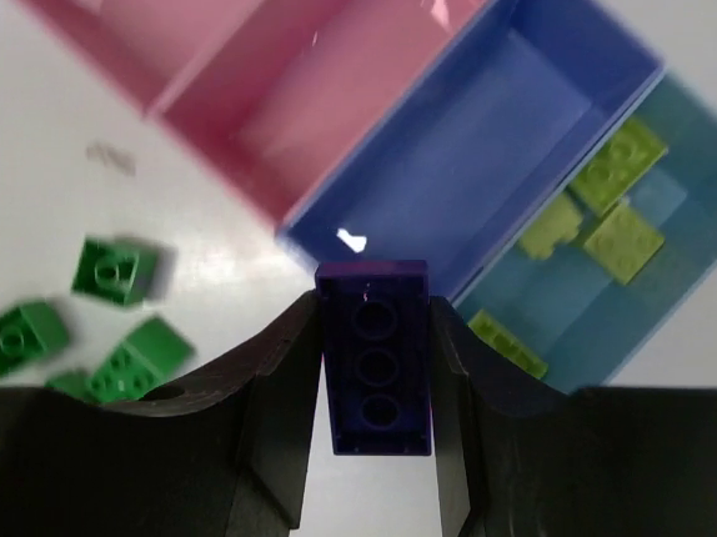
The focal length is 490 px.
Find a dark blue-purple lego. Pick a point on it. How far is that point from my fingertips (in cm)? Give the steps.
Where the fingertips would meet: pixel (375, 306), depth ≈ 14.9 cm
Dark blue-purple lego: pixel (374, 302), depth ≈ 12.8 cm
Ahead = object depth - fingertip depth = 12.8 - 14.9 = -2.1 cm
Right of the fingertips ≈ 0.0 cm
Down from the fingertips ≈ -0.4 cm
Total distance = sqrt(ahead^2 + right^2 + down^2) = sqrt((-2.1)^2 + 0.0^2 + (-0.4)^2) = 2.1 cm
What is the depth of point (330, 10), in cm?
26.6
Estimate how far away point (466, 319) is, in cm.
27.6
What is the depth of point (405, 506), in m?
0.282
